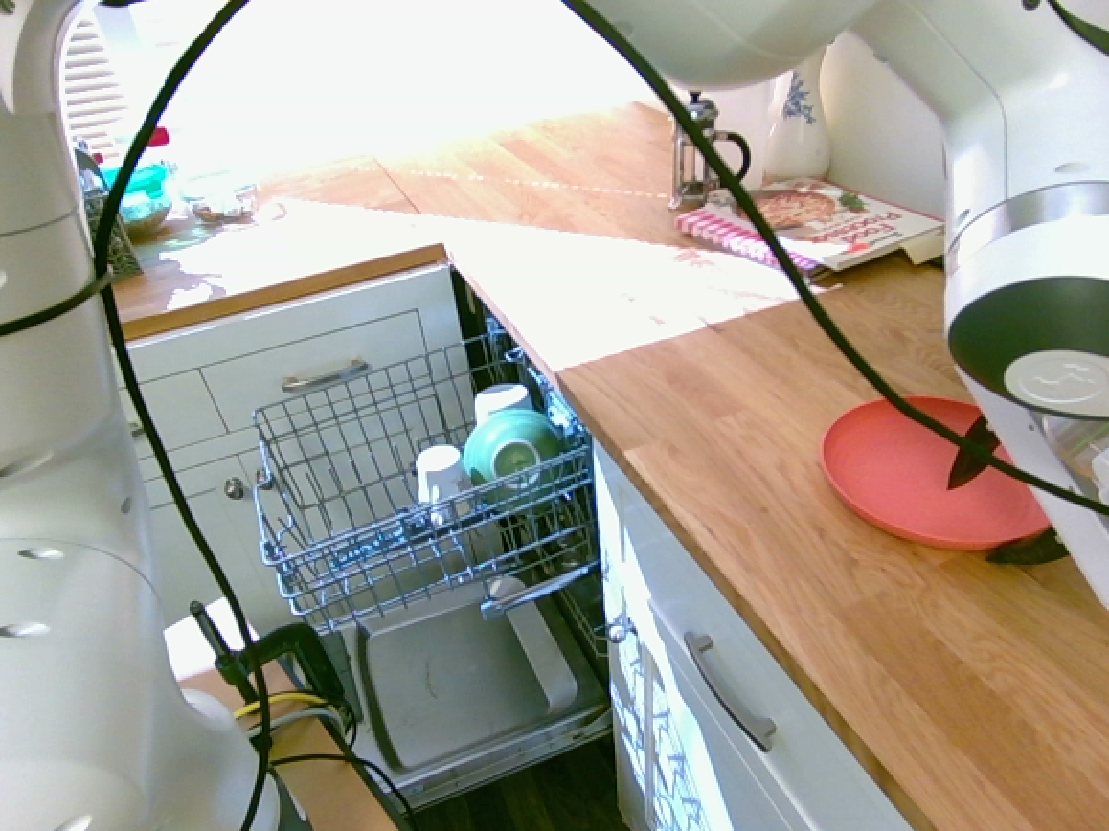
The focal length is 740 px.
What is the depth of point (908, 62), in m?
0.34
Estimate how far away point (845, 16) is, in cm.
22.7
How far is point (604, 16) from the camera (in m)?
0.23
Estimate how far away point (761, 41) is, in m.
0.22
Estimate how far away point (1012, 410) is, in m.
0.48
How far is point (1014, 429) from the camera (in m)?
0.49
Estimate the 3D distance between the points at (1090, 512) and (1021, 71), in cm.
25.5
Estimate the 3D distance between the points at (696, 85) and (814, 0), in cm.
4.8
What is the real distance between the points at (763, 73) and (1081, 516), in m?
0.36
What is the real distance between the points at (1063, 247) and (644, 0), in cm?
20.4
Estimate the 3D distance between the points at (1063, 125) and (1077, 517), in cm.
24.1
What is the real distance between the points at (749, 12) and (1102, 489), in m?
0.37
